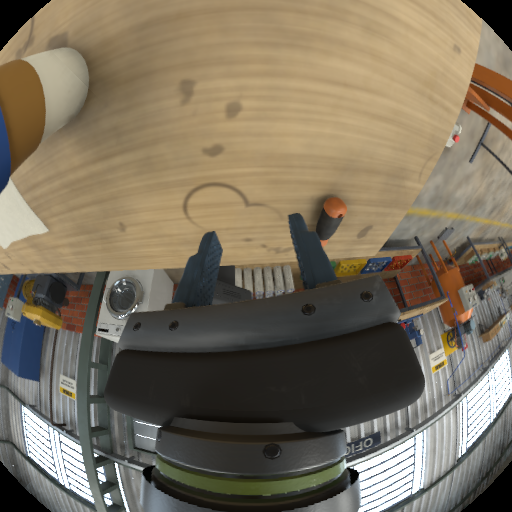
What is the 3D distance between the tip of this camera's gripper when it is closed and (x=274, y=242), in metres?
0.198

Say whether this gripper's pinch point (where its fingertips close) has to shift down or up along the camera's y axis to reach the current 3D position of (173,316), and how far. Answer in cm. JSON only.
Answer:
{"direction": "down", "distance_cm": 4.2}

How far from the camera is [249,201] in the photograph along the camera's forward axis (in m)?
0.266

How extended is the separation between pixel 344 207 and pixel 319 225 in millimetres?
52

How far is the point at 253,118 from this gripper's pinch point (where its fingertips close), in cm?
12.4

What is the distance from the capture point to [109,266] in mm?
371

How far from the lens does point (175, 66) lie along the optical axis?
0.361 feet

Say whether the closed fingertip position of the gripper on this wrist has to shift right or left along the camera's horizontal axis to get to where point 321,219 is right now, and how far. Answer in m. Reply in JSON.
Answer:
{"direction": "right", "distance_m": 0.100}

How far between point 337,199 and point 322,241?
0.270 ft

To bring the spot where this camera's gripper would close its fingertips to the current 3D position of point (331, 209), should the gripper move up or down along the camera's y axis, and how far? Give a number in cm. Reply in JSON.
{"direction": "up", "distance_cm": 4.5}

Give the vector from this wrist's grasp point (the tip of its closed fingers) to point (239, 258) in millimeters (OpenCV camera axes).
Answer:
(-30, 23, 230)

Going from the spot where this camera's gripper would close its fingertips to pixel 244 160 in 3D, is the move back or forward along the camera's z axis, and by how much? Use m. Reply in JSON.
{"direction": "forward", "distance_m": 0.058}

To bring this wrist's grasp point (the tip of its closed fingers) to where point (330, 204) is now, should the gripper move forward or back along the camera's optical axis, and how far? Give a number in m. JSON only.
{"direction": "forward", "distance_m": 0.098}

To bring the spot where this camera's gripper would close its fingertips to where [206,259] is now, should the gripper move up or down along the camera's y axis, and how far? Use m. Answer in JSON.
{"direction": "down", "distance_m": 0.020}

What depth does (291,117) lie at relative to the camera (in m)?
0.169

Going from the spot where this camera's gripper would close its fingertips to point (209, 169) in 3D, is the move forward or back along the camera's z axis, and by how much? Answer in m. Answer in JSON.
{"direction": "forward", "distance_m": 0.064}

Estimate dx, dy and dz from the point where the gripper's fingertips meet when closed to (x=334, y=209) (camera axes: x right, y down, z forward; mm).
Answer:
(108, -45, 95)

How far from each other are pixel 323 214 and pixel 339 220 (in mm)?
25

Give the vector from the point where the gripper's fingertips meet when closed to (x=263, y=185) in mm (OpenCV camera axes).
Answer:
(12, -73, 91)

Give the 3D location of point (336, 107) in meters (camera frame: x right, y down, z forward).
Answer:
(0.085, -0.157, 0.156)
